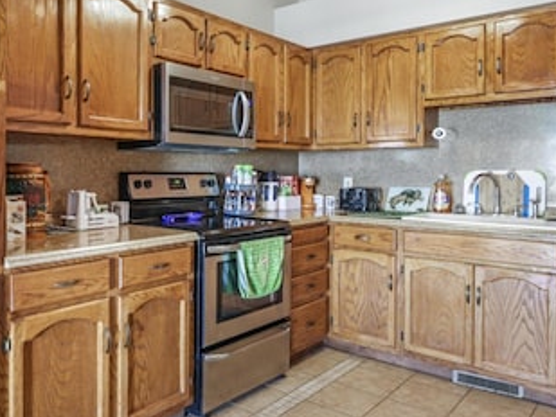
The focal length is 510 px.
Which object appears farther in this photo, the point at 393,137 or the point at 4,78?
the point at 393,137

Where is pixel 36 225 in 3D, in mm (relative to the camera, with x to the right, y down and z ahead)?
(-1130, 78, 2291)

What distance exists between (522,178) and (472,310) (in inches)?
38.5

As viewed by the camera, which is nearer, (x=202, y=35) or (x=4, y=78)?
(x=4, y=78)

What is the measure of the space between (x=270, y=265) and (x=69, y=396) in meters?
1.27

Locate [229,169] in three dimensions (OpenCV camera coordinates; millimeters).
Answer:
(-370, -289, 3730)

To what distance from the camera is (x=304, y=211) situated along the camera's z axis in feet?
12.8

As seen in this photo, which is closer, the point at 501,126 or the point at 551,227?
the point at 551,227

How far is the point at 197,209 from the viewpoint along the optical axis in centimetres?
338

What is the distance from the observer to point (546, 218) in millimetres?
3350

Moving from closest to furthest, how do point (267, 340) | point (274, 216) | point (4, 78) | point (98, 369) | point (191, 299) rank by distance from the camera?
point (4, 78) < point (98, 369) < point (191, 299) < point (267, 340) < point (274, 216)

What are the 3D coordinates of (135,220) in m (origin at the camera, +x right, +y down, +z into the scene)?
(-0.85, 0.07, 2.97)

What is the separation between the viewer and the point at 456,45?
133 inches

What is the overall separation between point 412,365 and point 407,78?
1.87 metres

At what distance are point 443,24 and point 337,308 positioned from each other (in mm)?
1984

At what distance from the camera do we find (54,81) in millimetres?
2221

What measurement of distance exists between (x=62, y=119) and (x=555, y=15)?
2774mm

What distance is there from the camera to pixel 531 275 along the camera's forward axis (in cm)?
293

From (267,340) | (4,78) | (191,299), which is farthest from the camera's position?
(267,340)

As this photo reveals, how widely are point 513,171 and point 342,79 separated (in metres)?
1.30

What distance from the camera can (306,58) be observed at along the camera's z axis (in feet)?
13.0

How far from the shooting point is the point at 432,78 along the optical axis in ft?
11.4

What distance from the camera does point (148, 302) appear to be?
2269 mm
